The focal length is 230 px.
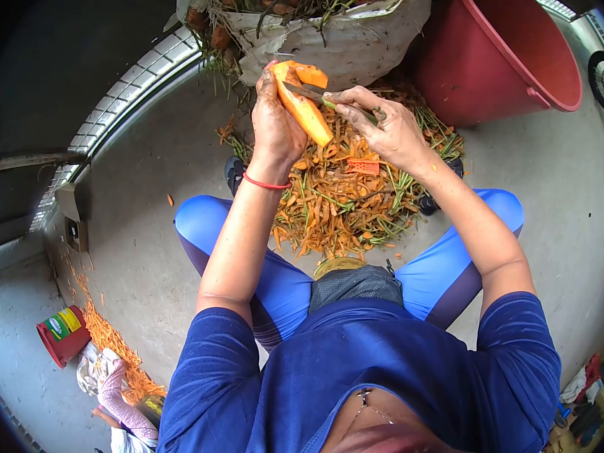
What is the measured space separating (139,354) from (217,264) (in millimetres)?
1533

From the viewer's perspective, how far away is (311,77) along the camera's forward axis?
25.0 centimetres

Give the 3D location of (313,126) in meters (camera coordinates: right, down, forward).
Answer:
(0.012, -0.117, 0.252)

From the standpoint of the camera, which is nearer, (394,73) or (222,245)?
(222,245)

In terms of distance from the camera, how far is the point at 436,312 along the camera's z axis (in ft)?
1.218

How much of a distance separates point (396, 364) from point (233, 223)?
0.251 m

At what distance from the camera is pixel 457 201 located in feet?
0.808

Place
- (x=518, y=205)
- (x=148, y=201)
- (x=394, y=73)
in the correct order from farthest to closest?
(x=148, y=201), (x=394, y=73), (x=518, y=205)

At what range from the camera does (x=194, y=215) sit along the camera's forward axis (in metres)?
0.337

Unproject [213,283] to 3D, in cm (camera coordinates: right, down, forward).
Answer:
(-12.0, 7.7, 29.0)

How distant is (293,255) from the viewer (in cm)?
87.7

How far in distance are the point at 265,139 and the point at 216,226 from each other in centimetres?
15.4

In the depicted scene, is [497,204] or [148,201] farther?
[148,201]

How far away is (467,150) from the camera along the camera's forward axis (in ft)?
2.274

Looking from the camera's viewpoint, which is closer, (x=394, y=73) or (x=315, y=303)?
(x=315, y=303)

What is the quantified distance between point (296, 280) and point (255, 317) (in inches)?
4.56

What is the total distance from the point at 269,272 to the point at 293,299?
2.85 inches

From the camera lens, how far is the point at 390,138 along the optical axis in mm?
238

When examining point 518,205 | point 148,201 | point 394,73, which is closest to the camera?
point 518,205

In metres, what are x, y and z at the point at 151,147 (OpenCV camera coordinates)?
(-0.698, -0.362, 0.858)

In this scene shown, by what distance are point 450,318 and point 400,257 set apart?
45.1 centimetres

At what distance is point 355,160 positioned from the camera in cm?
67.5

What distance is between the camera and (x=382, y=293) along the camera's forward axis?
16.43 inches
